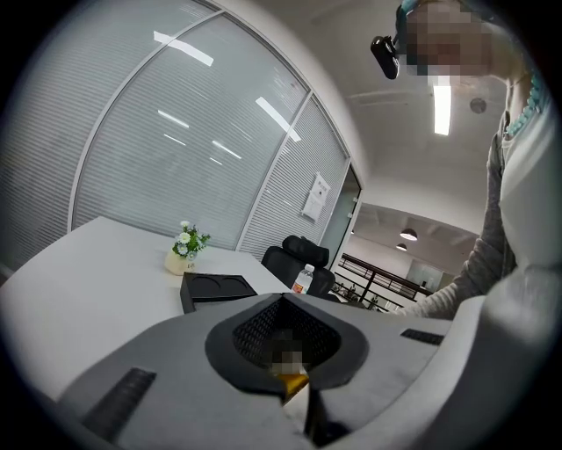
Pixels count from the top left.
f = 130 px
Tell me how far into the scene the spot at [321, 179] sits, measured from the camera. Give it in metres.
It's about 1.411 m away.
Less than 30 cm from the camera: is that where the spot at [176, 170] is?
No.
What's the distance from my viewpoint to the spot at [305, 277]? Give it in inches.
I'd say 21.9 in.
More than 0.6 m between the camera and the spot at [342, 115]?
Yes.
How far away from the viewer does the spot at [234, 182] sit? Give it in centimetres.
That's 83.7 cm.
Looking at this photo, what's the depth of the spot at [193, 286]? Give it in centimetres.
That's 28.8 cm.
